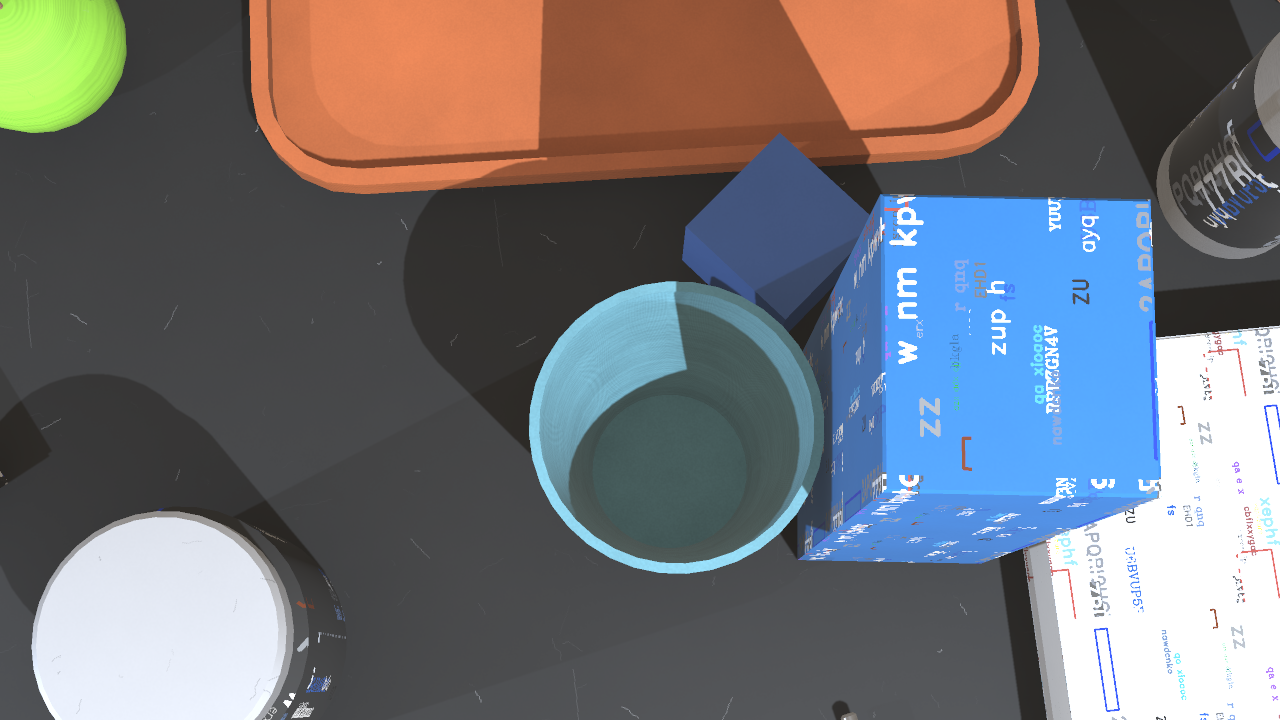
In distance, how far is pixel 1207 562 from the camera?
1.862 feet

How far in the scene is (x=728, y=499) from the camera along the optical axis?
60.2cm

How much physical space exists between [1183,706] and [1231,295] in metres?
0.155

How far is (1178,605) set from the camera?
1.853ft

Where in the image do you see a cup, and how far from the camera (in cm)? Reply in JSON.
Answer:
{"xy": [676, 427], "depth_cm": 60.7}

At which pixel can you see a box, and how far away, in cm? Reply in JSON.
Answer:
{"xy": [984, 378], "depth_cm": 39.8}

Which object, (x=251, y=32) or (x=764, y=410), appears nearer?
(x=764, y=410)

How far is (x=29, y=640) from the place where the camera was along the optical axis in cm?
59.6

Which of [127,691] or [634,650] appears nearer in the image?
[127,691]

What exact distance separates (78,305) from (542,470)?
8.64 inches

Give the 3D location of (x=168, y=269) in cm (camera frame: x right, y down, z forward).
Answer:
(-17.2, -3.3, 62.1)

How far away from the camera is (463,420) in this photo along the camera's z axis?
0.611 meters

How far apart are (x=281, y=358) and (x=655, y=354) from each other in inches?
5.67

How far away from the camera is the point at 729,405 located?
59.2cm

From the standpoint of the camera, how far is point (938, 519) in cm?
45.2

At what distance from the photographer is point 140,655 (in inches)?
19.72

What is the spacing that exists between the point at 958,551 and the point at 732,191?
0.142 meters

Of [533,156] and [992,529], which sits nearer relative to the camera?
[992,529]

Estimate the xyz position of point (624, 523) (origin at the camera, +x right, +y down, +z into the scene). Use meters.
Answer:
(-0.005, 0.057, 0.600)
